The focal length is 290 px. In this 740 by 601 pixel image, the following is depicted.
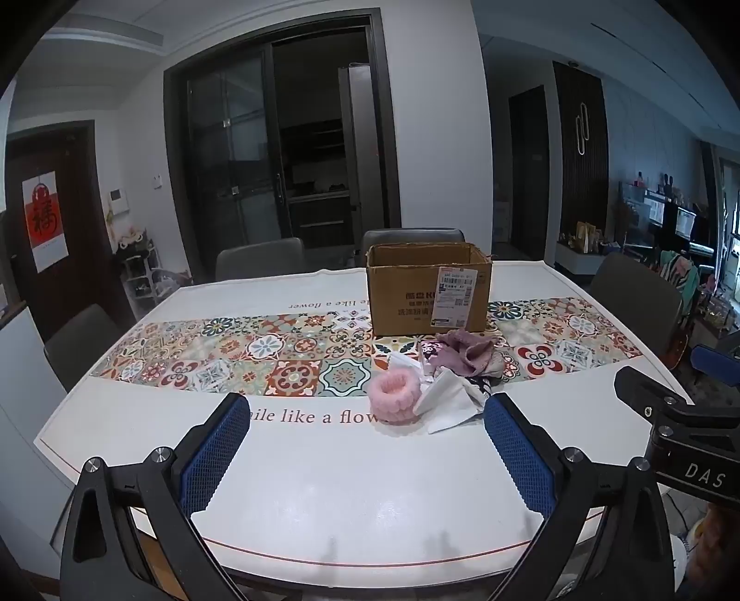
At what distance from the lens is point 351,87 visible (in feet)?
4.585

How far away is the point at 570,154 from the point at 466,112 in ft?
4.982

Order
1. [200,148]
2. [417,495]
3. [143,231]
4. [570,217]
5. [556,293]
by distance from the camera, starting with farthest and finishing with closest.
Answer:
[570,217]
[143,231]
[200,148]
[556,293]
[417,495]

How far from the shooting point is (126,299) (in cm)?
162.2

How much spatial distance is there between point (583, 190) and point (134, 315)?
4.205 metres

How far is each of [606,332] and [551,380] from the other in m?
0.263

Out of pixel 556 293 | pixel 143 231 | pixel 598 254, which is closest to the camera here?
pixel 556 293

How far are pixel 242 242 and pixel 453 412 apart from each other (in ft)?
6.206

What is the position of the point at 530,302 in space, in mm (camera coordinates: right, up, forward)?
(417, 30, 638)

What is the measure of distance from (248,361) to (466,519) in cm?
47.4

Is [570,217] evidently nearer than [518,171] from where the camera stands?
Yes

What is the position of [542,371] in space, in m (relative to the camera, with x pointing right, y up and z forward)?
(0.309, -0.099, 0.424)

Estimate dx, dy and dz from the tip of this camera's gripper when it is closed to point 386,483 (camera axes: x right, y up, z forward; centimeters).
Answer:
(2.3, -16.5, 16.3)

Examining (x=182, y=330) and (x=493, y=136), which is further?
(x=493, y=136)

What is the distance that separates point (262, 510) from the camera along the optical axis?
0.860 feet

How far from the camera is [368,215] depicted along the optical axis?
1802 millimetres

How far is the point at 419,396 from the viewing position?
363 millimetres

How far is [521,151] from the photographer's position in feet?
8.951

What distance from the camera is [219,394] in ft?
1.472

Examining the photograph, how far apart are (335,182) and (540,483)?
3.925 meters

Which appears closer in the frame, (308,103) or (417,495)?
(417,495)

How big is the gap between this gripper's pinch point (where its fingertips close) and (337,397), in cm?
32.0

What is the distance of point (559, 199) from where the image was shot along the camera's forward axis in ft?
7.016

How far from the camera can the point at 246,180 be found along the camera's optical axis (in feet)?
5.308

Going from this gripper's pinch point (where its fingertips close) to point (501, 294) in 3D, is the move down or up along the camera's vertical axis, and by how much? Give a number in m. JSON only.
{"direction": "up", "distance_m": 0.087}

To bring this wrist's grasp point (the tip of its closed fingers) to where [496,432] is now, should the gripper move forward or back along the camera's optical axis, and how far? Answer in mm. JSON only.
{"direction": "back", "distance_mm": 36}

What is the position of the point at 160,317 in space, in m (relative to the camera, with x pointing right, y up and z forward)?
(-0.686, -0.009, 0.767)
